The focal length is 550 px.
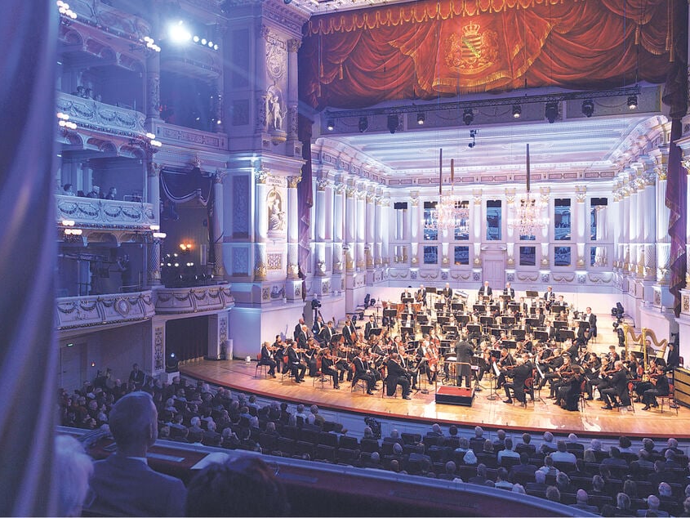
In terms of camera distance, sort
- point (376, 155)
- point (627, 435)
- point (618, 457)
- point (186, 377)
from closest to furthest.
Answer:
1. point (618, 457)
2. point (627, 435)
3. point (186, 377)
4. point (376, 155)

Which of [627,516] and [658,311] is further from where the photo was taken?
[658,311]

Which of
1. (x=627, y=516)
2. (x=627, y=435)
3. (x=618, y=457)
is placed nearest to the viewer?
(x=627, y=516)

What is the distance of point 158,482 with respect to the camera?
214 centimetres

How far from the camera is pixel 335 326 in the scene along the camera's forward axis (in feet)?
87.9

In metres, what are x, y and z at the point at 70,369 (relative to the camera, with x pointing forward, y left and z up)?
(17.50, 8.75, -3.53)

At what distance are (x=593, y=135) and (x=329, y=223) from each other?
44.0 ft

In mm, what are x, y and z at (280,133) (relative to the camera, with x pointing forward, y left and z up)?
(22142, 2589, 5017)

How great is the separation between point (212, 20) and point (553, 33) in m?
12.8

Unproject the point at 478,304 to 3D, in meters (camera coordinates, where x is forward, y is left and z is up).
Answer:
(28.62, -6.83, -2.33)

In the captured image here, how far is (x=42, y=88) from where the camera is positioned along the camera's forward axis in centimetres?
83

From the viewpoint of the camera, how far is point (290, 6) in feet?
72.3

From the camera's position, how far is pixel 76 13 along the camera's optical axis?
603 inches

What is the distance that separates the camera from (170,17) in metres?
19.3

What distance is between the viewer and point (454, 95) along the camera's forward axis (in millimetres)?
21195

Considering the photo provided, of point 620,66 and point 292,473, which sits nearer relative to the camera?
point 292,473

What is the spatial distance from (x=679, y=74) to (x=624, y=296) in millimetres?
16766

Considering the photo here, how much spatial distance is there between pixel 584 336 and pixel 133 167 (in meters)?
17.7

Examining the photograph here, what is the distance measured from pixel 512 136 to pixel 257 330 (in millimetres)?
14971

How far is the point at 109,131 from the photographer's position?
16.4 m

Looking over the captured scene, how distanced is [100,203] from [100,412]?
7145mm

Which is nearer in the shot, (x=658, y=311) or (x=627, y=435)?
(x=627, y=435)

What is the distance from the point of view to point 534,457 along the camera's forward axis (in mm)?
10241
